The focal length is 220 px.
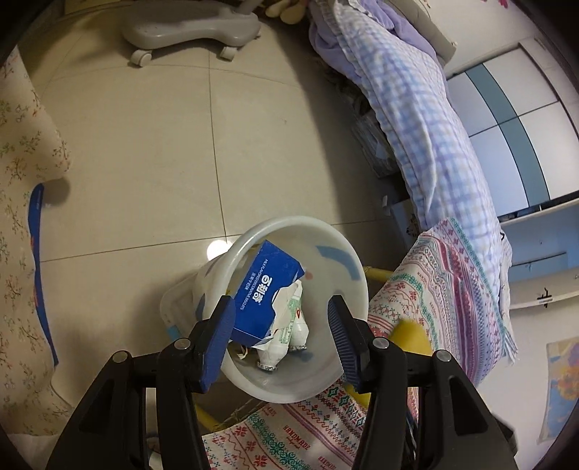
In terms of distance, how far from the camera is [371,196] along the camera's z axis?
0.816 meters

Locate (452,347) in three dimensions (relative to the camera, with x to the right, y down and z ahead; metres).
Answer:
(0.395, 0.245, 0.366)

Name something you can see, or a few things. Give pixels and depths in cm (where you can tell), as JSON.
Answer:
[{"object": "tiled floor", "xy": [144, 144], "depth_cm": 40.9}, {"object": "blue biscuit box", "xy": [263, 293], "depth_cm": 21.4}, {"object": "checked quilt", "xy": [415, 108], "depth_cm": 45.9}, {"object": "floral cloth", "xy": [21, 253]}, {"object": "white plastic trash bin", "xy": [329, 364], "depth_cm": 22.5}]

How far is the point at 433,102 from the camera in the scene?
0.445 meters

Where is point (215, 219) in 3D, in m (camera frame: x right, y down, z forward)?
(-0.152, -0.053, 0.479)

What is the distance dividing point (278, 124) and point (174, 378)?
71.5 cm

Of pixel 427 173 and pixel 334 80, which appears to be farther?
pixel 334 80

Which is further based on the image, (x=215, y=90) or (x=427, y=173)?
(x=215, y=90)

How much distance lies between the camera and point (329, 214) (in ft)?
2.189

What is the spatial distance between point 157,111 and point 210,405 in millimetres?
721

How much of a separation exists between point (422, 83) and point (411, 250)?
0.550 metres

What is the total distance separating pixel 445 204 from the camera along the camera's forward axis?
45.1 cm

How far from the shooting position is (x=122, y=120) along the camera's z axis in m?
0.378

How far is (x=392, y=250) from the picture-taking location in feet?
2.724

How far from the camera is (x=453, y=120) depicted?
47.9 cm

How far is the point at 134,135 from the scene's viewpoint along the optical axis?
15.59 inches

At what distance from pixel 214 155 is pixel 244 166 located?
0.274 feet

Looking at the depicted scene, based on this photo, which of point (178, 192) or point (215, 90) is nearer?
point (178, 192)
